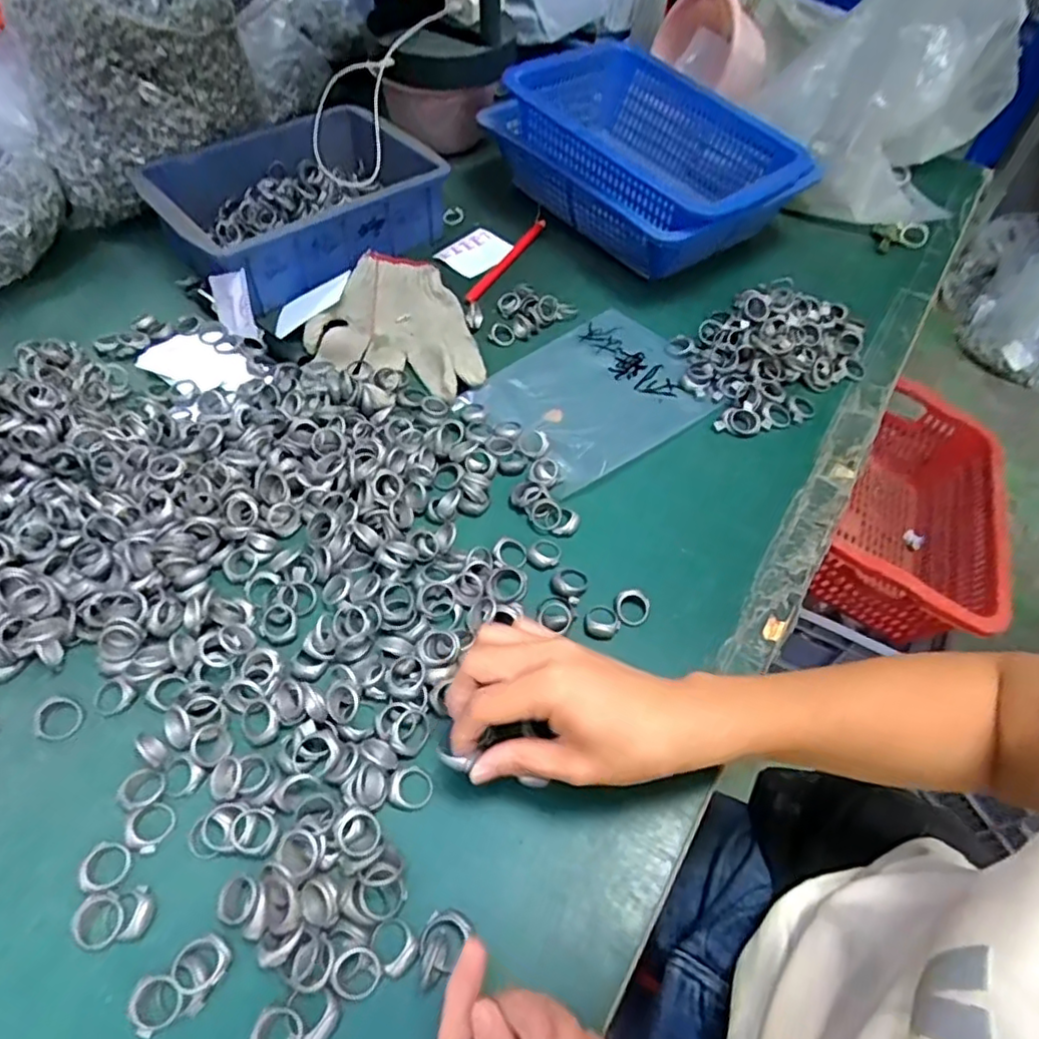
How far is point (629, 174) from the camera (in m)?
0.610
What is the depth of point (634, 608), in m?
0.409
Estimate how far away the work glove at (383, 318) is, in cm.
55.6
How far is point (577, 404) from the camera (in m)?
0.526
